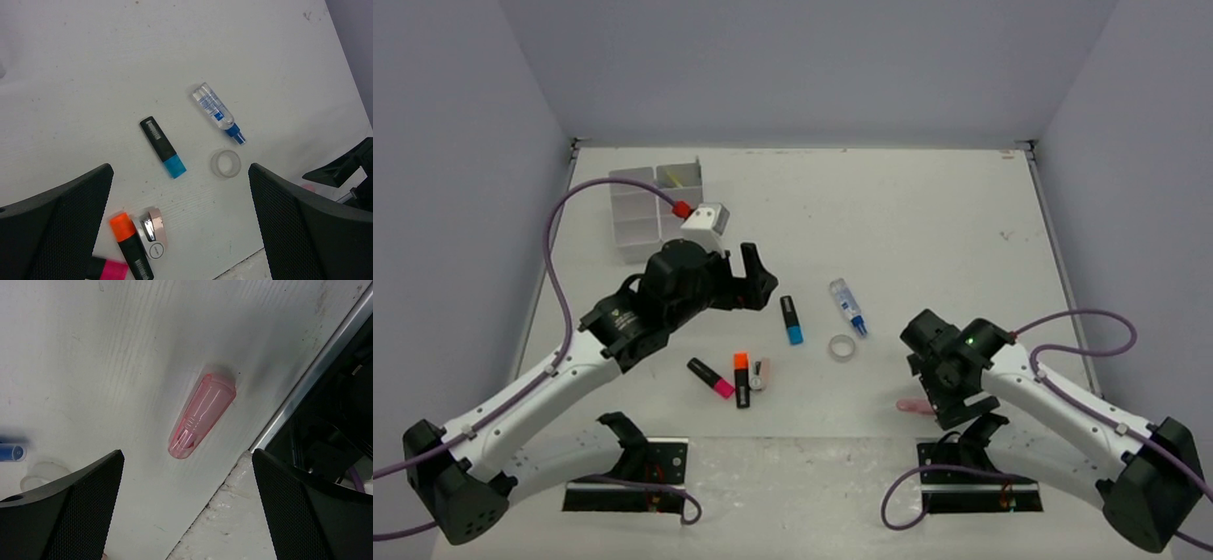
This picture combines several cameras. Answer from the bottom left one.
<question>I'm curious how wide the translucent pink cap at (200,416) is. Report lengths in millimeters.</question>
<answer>25</answer>
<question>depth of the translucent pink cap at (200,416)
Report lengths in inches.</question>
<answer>7.0</answer>
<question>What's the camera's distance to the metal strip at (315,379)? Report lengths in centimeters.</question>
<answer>16.1</answer>
